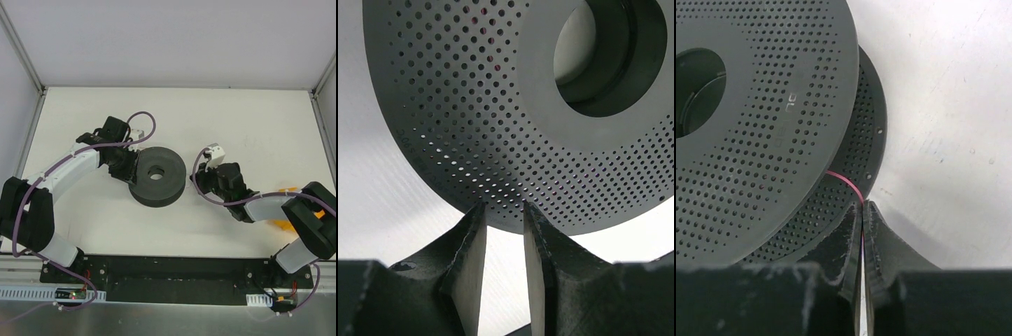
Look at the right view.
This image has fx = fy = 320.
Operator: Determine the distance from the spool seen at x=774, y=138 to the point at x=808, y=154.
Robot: 0.8 inches
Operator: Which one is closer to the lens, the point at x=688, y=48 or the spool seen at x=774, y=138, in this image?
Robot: the spool seen at x=774, y=138
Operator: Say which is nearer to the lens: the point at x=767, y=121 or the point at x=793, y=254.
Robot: the point at x=767, y=121
